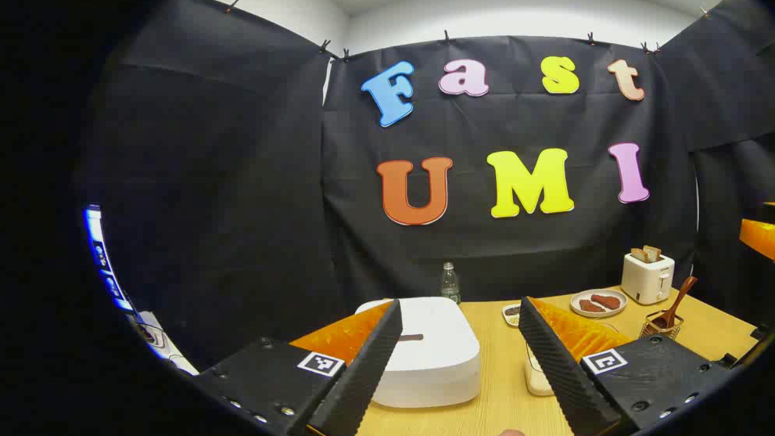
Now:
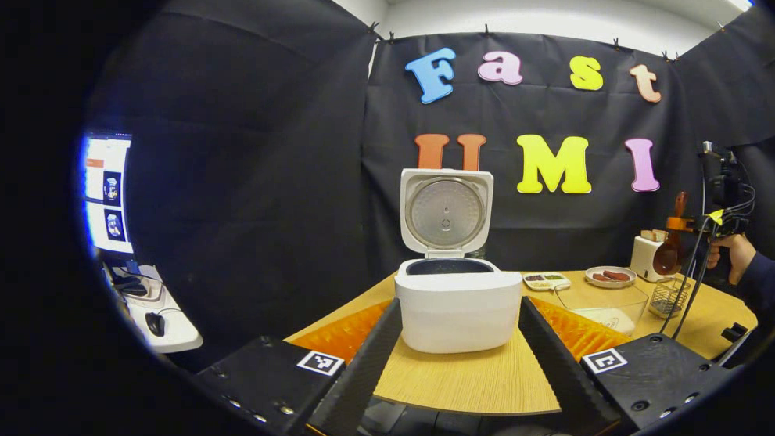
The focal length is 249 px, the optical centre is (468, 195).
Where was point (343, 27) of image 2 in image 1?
[290, 50]
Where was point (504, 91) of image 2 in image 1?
[469, 105]
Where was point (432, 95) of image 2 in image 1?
[391, 116]
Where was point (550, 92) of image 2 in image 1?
[521, 101]
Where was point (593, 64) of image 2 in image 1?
[566, 64]
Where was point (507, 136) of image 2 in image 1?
[475, 155]
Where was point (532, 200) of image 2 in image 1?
[509, 225]
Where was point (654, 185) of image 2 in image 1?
[643, 194]
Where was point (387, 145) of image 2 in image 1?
[349, 177]
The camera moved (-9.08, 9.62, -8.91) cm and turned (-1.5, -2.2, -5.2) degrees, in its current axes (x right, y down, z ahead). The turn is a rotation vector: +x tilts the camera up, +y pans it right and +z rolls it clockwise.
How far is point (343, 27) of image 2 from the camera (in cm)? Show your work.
In image 1: (290, 50)
Lens distortion: too large to triangulate
Estimated depth ≈ 83.3 cm
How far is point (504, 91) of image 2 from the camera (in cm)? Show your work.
In image 1: (469, 105)
Lens distortion: too large to triangulate
Estimated depth ≈ 108.4 cm
